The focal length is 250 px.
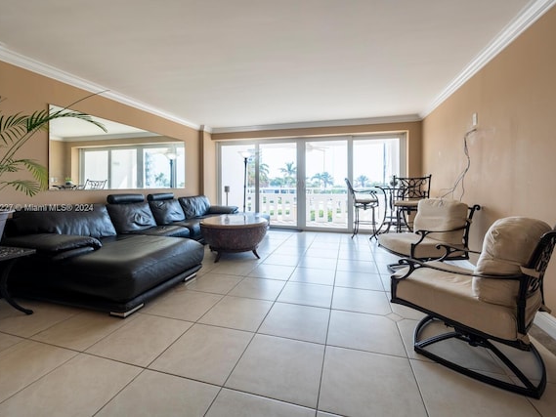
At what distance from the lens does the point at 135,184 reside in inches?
165

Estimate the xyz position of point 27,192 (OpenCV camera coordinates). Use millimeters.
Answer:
(-2418, -151, 2484)

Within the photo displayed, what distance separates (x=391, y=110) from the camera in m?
4.55

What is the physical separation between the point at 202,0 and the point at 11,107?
2.35 meters

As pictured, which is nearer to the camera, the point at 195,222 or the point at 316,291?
the point at 316,291

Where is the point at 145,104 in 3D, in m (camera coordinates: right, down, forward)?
(-2.19, -1.71, 4.20)

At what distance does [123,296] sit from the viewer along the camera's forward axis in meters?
1.92

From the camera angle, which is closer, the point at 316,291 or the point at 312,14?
the point at 312,14

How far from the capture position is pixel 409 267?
1634 millimetres

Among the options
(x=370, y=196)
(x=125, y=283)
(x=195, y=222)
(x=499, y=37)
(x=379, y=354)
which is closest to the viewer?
(x=379, y=354)

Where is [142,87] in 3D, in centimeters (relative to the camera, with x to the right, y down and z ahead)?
(-187, -167, 350)

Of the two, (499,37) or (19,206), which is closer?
(499,37)

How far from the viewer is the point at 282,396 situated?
4.04 feet

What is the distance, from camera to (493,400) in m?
1.18

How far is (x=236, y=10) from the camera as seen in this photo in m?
1.96

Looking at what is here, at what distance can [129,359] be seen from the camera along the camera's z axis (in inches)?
58.8

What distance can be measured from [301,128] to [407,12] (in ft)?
11.5

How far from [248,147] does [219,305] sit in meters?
4.51

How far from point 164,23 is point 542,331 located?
3.76m

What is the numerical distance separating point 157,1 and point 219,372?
2.55 m

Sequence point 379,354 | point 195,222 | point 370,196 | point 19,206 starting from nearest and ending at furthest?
point 379,354 < point 19,206 < point 195,222 < point 370,196

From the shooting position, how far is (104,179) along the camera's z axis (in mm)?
3703

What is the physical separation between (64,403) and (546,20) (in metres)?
3.74
